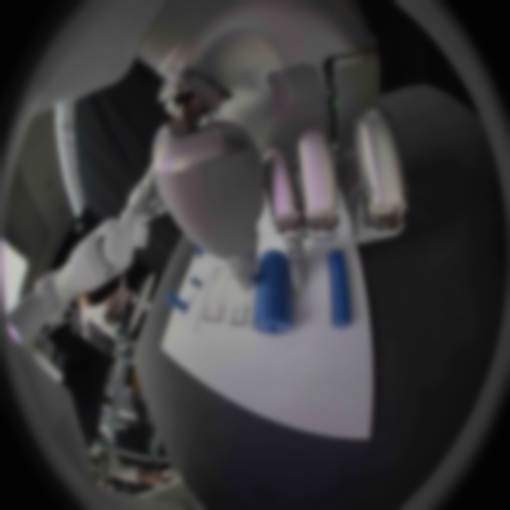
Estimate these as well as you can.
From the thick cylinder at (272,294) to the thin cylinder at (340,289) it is 54 mm.
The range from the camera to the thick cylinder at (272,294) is 116 mm.
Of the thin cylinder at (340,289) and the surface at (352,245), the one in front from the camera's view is the thin cylinder at (340,289).
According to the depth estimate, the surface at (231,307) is 183 mm from the camera.
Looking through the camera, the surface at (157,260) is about 1808 mm away.
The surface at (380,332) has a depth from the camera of 74 mm.
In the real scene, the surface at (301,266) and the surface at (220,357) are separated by 127 mm, point to point.
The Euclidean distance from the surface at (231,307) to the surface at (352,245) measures 154 mm.
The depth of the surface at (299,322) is 118 mm.
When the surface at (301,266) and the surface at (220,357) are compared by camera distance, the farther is the surface at (220,357).
